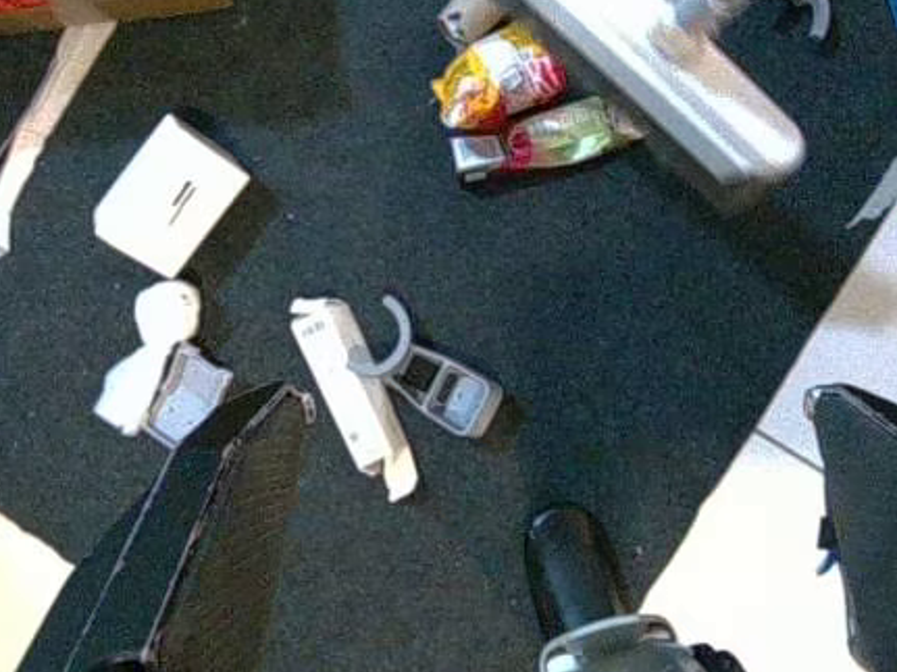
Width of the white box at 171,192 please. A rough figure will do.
~0.11 m

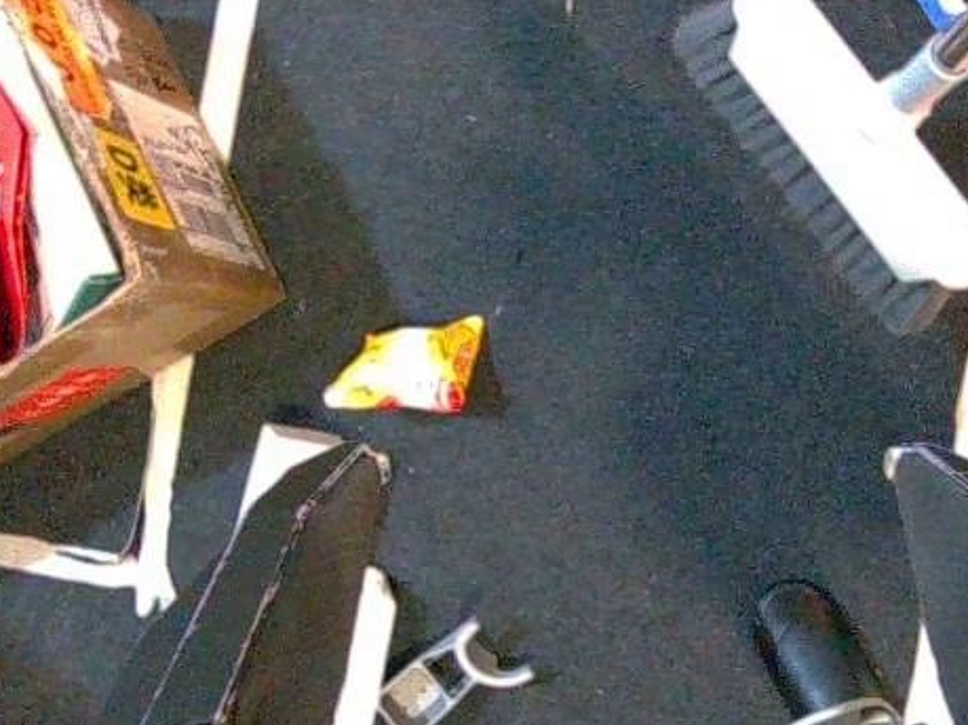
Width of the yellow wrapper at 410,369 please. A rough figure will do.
~0.06 m

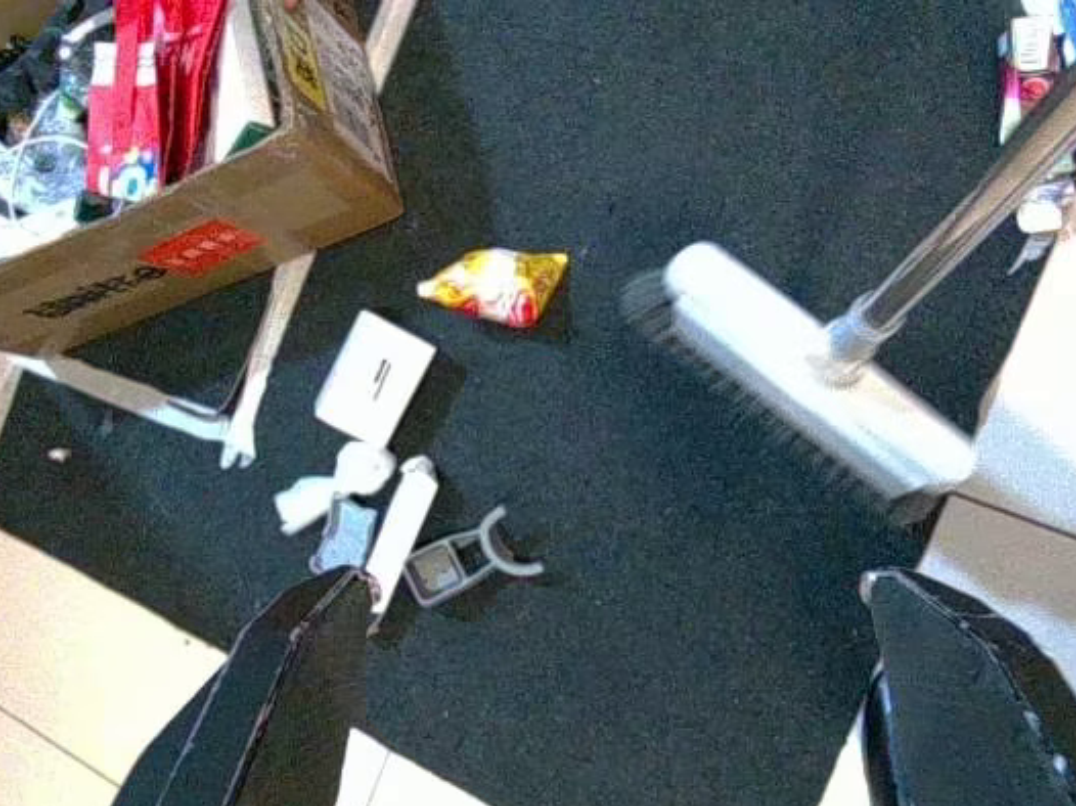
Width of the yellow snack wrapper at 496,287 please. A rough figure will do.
~0.06 m

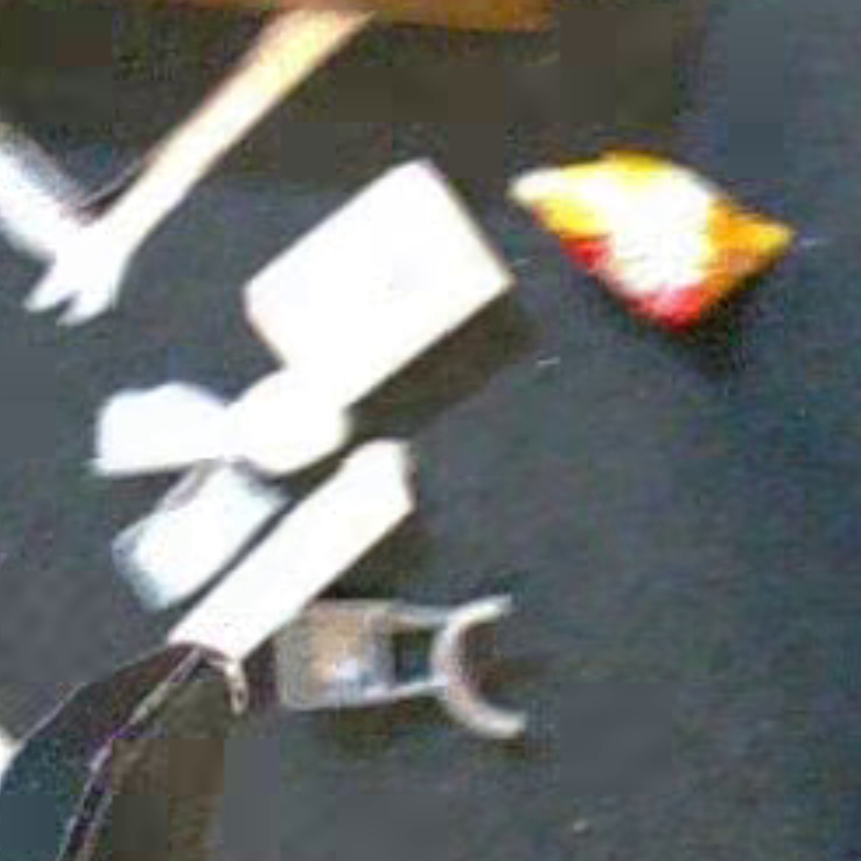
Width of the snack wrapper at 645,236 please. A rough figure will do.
~0.07 m

